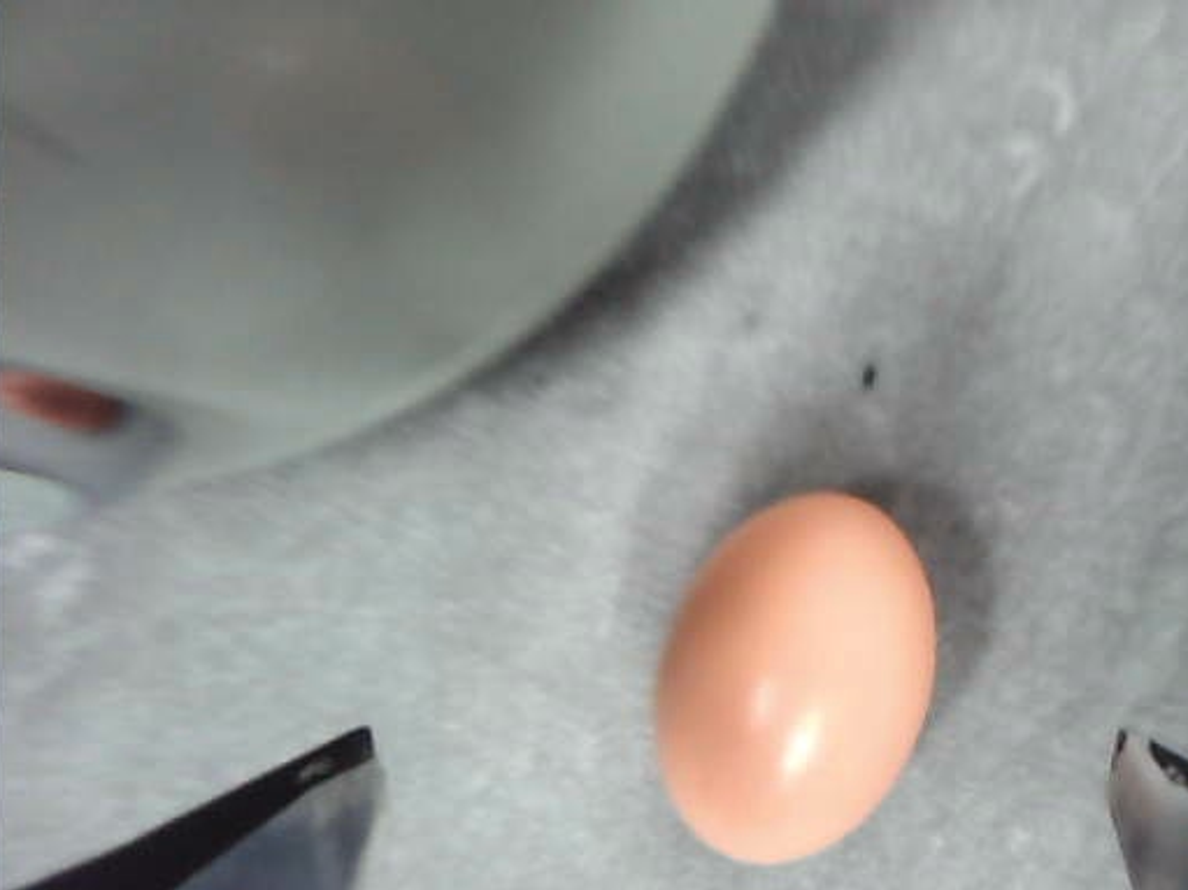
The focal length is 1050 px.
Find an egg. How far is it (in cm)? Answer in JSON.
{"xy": [800, 670], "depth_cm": 15.9}
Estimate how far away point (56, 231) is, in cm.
9.8
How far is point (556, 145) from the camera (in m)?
0.14
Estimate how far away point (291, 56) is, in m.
0.10
